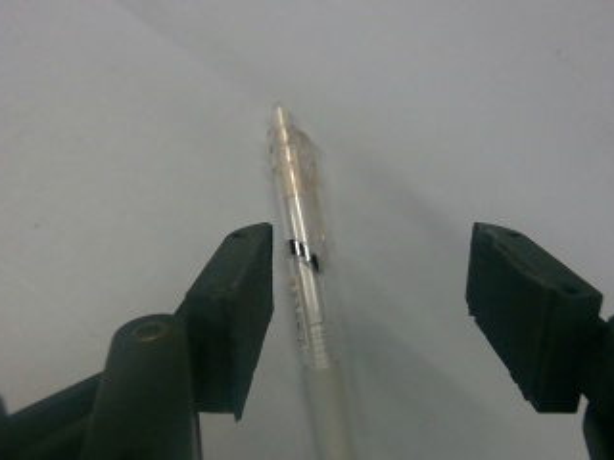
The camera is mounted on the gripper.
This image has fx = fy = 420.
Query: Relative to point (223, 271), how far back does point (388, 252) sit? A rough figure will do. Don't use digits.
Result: Eight centimetres
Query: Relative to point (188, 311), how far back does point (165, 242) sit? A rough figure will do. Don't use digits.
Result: Eight centimetres
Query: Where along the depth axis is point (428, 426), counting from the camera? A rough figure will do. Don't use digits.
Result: Fourteen centimetres
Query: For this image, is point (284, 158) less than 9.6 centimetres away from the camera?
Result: Nope
